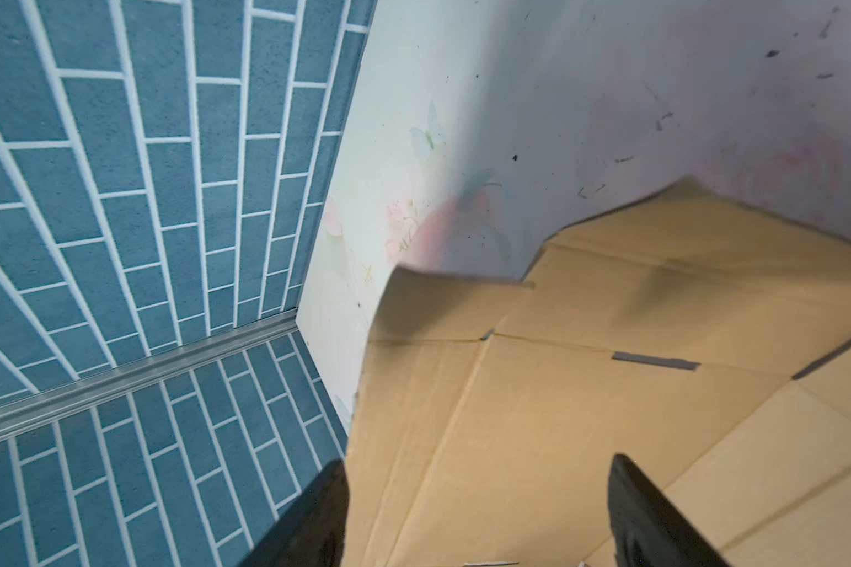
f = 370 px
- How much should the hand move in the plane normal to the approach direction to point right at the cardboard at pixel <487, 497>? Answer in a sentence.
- To center the cardboard at pixel <487, 497> on the tool axis, the gripper moves 1 centimetre to the right and 9 centimetres down.
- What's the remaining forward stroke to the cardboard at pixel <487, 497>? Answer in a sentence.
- Counting only the direction the gripper points, the cardboard at pixel <487, 497> is ahead of the jaw tips by 5 centimetres.
